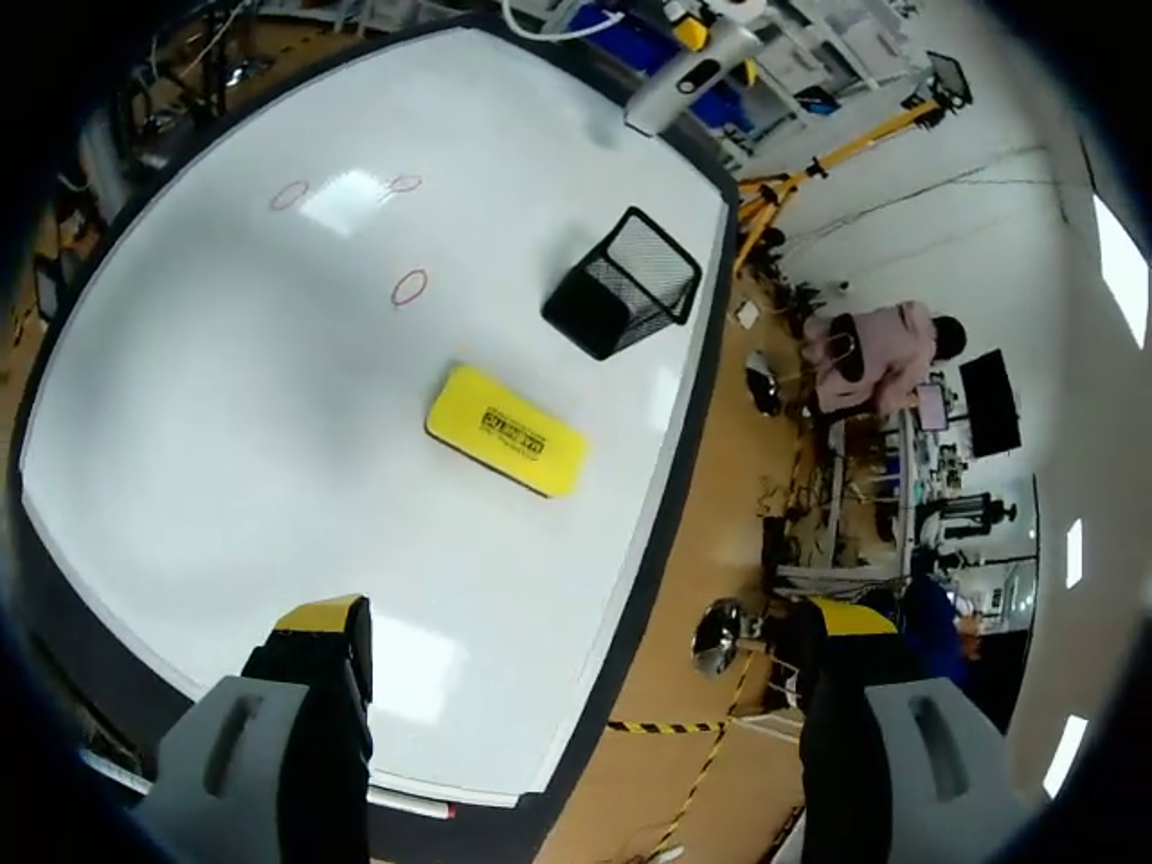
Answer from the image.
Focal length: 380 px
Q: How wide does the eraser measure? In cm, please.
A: 5.4
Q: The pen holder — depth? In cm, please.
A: 23.1
